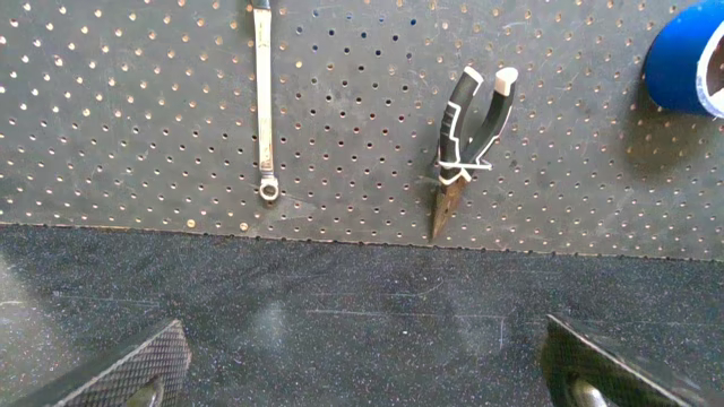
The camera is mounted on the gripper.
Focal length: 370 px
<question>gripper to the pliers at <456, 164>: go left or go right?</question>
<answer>right</answer>
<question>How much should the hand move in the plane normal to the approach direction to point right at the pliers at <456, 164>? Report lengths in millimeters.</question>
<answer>72 to the right / 34 down</answer>
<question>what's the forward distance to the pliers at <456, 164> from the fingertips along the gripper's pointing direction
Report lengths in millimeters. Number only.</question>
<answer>227</answer>
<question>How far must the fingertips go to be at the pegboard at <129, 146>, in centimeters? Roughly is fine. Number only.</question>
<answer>33</answer>
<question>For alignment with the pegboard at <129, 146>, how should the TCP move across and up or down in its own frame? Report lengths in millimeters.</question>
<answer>223 to the left / 28 down</answer>
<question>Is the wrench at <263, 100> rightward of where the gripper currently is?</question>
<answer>no</answer>
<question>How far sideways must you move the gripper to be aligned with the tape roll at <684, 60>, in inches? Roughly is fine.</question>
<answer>9 to the right</answer>
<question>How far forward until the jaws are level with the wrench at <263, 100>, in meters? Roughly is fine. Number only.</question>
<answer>0.24</answer>
